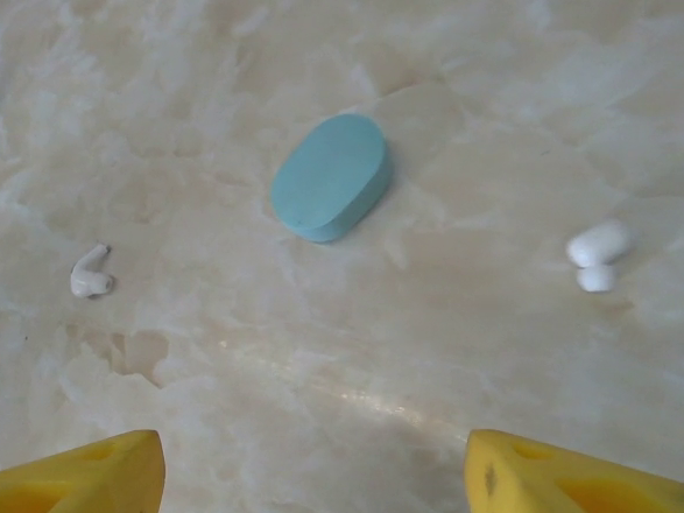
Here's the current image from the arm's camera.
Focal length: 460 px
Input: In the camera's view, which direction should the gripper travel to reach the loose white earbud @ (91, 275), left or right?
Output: left
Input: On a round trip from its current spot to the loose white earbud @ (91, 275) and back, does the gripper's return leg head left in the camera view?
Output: no
